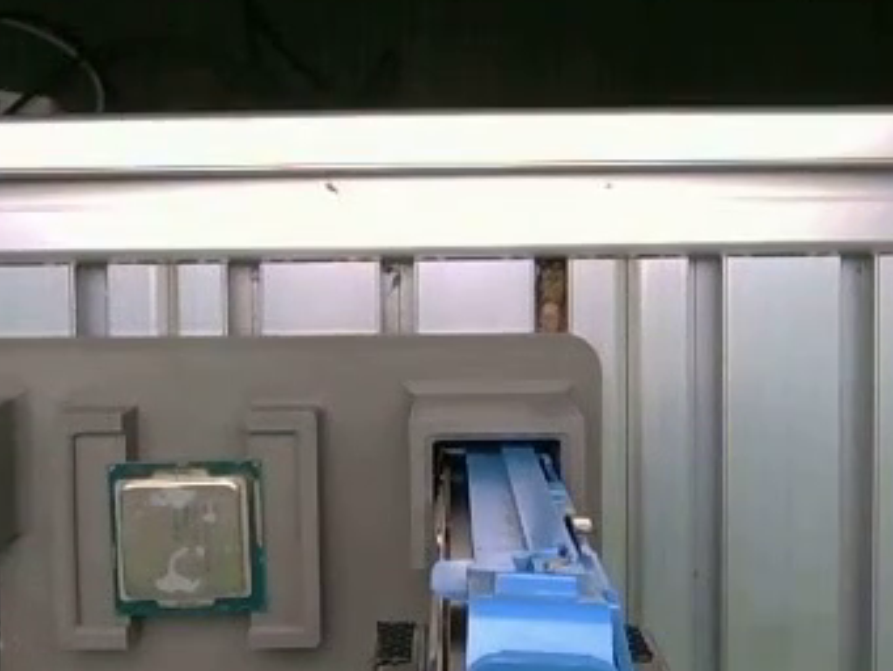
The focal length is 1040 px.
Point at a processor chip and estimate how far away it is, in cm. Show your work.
Position in the image: (184, 517)
Edge pixels: (113, 541), (257, 533)
Size in pixels = sqrt((257 - 113)**2 + (541 - 533)**2) = 144 px
Real size ~ 3.5 cm
Distance = focal length * real size / size in pixels = 1040 * 3.5 / 144 = 25.3 cm
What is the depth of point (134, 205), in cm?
27.0
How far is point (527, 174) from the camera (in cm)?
27.0
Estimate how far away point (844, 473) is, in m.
0.27
